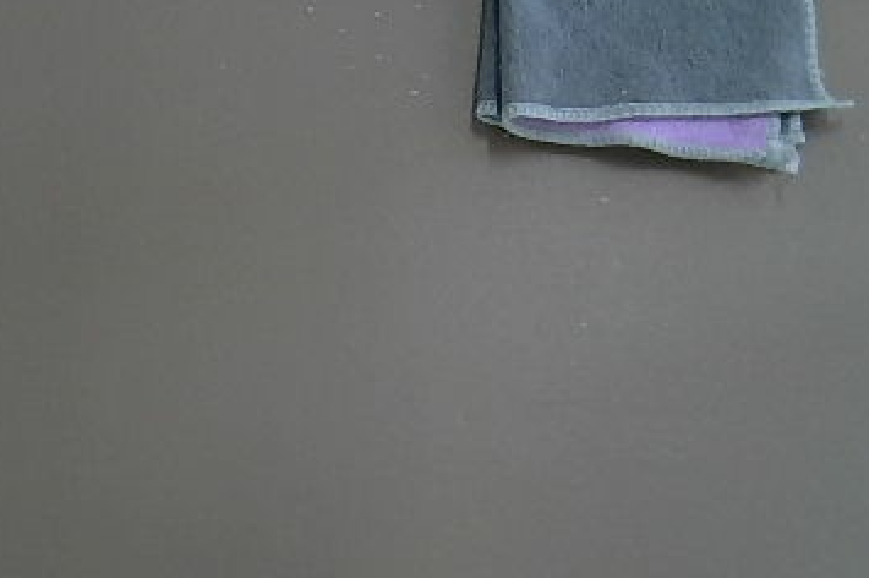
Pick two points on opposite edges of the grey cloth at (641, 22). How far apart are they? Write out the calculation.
Physical size ~ 13.0 cm
Endpoints: (481, 16), (816, 30)
Apparent size = sqrt((816 - 481)**2 + (30 - 16)**2) = 335 px
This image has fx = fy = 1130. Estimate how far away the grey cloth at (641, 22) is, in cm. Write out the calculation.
Distance from the camera = focal length * physical size / apparent size = 1130 * 13.0 / 335 = 43.9 cm
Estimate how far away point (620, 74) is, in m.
0.43
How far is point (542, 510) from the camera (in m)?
0.38
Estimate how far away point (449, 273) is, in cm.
41.3
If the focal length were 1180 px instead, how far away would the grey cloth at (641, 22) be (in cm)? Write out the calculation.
Distance from the camera = focal length * physical size / apparent size = 1180 * 13.0 / 335 = 45.8 cm
